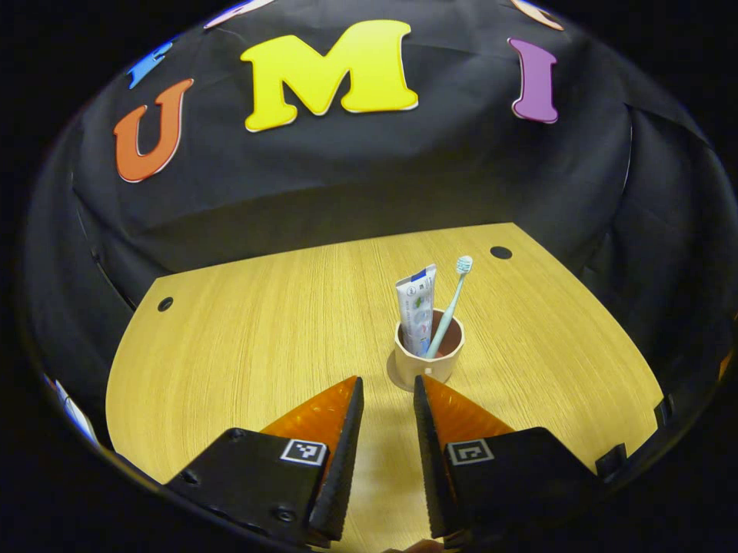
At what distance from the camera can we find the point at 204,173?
0.393 m

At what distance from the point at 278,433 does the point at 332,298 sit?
1.078 feet

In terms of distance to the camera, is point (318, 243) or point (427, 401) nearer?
point (427, 401)

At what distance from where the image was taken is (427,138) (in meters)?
0.374

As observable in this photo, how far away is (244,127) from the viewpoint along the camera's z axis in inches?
13.54

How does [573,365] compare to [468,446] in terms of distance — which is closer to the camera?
[468,446]

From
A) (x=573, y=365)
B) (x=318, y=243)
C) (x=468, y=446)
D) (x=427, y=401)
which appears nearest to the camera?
(x=468, y=446)

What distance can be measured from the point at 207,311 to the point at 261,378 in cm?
21.8

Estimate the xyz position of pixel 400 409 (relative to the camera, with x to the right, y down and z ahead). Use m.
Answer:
(0.033, 0.173, 0.241)

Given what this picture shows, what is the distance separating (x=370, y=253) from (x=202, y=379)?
404 millimetres

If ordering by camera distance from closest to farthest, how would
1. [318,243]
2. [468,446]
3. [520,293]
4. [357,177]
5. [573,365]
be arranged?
[468,446] → [573,365] → [520,293] → [357,177] → [318,243]

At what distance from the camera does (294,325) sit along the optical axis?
0.358 metres

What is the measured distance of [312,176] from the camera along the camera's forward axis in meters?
0.434

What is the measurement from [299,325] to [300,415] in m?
0.281

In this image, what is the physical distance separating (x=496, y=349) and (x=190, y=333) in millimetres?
513

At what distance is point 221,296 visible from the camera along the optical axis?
43.4 centimetres

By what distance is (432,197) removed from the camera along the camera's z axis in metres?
0.457

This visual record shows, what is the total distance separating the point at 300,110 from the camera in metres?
0.343

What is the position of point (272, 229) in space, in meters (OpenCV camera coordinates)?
(-0.209, -0.116, 0.494)

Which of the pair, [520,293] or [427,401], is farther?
[520,293]

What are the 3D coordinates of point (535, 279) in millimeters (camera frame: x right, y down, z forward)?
(314, 5, 389)

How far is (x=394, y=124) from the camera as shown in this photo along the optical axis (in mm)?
371

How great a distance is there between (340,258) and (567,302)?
448mm
